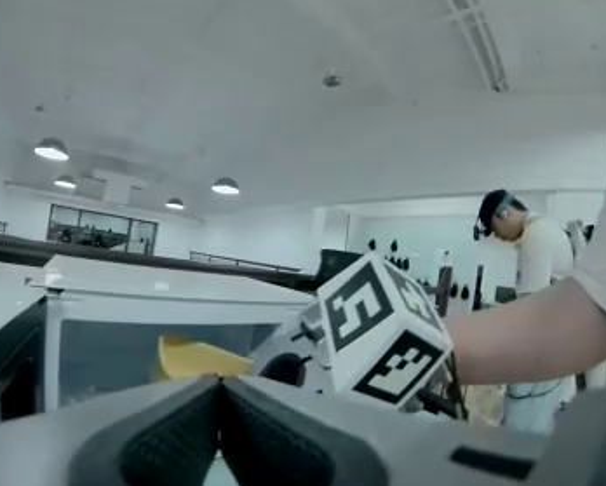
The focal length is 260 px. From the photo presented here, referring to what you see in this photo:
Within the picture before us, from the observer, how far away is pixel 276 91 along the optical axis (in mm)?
3501

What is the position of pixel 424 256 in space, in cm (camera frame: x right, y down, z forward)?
(239.7, 26.6, 526.6)

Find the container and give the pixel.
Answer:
[188,359]

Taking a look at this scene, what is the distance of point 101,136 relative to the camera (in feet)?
13.00

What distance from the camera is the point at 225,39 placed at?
247.2 centimetres

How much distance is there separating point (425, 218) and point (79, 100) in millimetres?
6611

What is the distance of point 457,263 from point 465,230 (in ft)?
2.03

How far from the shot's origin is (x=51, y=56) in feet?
6.19

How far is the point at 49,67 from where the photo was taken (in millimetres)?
2019

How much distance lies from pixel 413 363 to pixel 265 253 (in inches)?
222.33

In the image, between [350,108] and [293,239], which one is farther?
[293,239]

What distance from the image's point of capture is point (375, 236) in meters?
5.92

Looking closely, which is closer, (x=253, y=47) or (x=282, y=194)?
(x=253, y=47)

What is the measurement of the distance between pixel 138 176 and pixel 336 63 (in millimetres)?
5040

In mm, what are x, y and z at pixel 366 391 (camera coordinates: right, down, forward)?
(46, 97, 167)

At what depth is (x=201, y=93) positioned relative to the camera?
11.100ft

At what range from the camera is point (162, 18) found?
6.565 feet

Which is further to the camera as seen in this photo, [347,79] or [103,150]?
[103,150]
